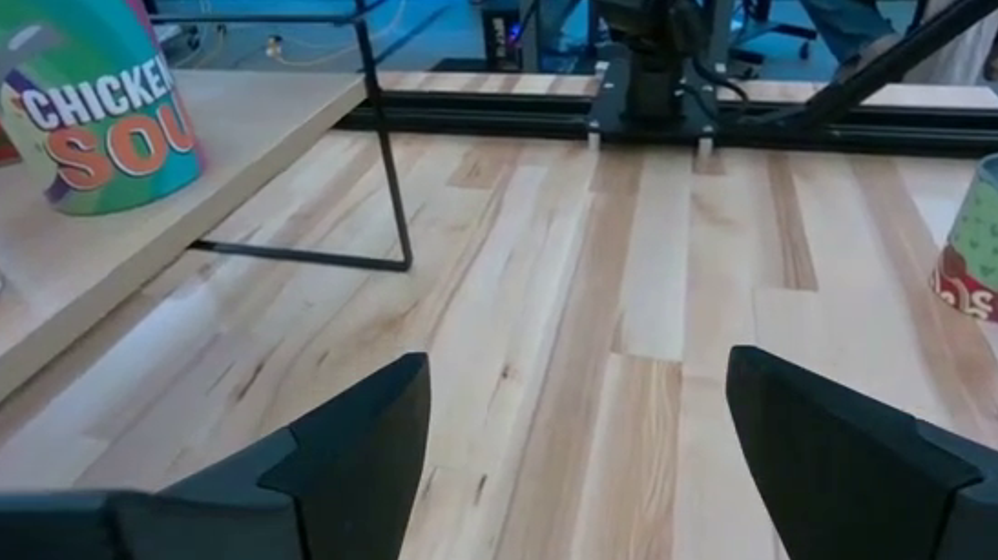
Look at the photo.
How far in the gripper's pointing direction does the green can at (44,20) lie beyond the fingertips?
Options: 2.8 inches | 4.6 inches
4.6 inches
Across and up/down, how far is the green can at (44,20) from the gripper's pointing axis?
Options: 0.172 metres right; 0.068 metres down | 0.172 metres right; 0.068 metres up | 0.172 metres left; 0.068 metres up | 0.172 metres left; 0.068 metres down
0.172 metres left; 0.068 metres up
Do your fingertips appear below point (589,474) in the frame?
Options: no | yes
no
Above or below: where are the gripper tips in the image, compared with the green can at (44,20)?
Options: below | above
below
